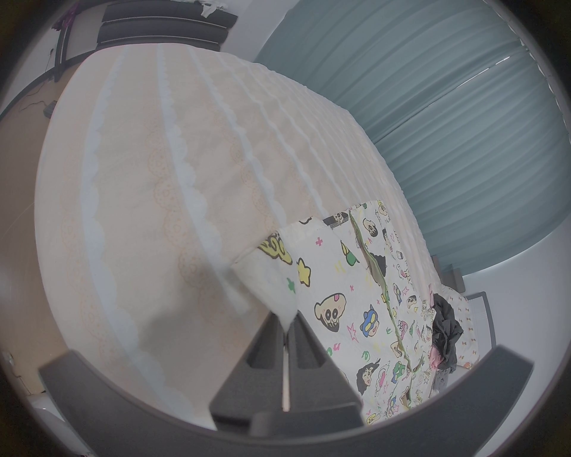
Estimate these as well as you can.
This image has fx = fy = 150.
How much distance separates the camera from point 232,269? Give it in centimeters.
The camera is 10.9 centimeters from point 232,269.
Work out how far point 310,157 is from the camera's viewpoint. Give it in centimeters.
25.0 centimeters.
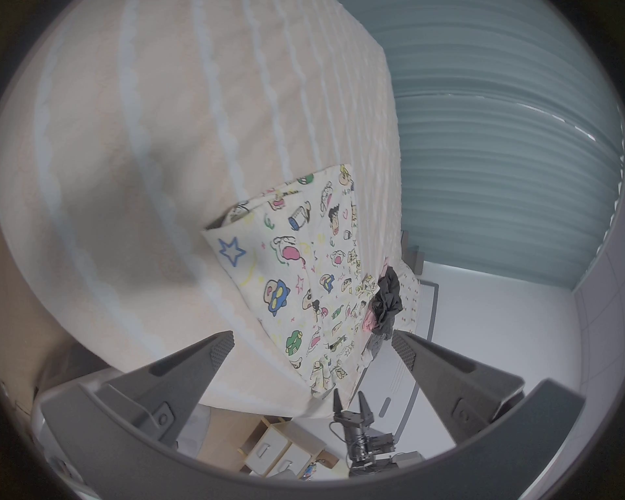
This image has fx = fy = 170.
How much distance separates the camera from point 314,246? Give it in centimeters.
The camera is 28.9 centimeters from point 314,246.
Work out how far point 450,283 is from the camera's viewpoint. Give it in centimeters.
146.9 centimeters.
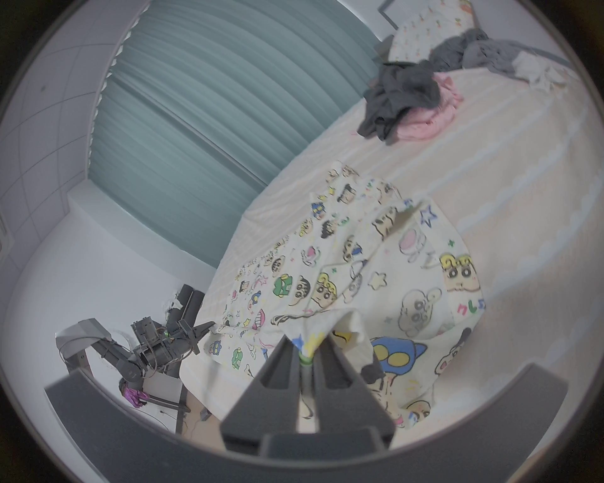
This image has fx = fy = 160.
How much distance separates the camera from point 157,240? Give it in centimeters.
The camera is 183.7 centimeters from point 157,240.
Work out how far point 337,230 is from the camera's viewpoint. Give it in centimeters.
27.1 centimeters.
